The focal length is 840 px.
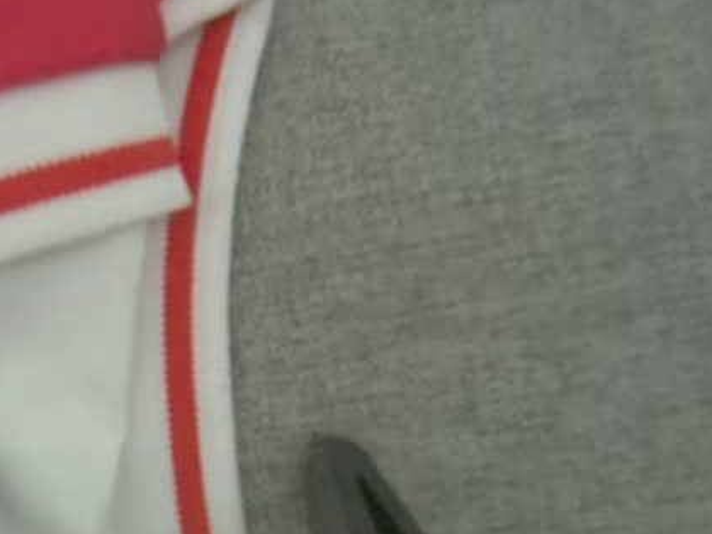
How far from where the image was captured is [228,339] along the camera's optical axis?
0.328 ft

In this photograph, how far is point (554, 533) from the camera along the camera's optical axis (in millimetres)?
102

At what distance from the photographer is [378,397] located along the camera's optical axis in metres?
0.10

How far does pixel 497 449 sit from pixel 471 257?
0.02 meters

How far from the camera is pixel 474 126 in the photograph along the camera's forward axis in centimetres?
11.2

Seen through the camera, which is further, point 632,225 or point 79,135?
point 632,225

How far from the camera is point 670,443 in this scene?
106 mm

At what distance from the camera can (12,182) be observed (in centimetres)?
8.6

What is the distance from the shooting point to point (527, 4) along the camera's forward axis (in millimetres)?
118

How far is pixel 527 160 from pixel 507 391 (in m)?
0.03

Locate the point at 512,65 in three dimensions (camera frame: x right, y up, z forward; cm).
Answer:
(1.8, 2.4, 11.5)

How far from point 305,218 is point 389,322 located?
0.63 inches

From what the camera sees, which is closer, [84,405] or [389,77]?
[84,405]

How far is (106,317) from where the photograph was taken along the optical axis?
93mm

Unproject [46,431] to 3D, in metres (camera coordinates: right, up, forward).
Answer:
(-0.034, -0.018, 0.088)

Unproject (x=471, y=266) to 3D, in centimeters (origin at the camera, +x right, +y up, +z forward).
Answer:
(1.3, 0.0, 10.7)

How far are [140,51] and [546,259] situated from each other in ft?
0.17

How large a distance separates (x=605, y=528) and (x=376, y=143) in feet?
0.17

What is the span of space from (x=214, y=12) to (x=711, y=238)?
6.4cm

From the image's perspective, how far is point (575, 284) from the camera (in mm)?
109
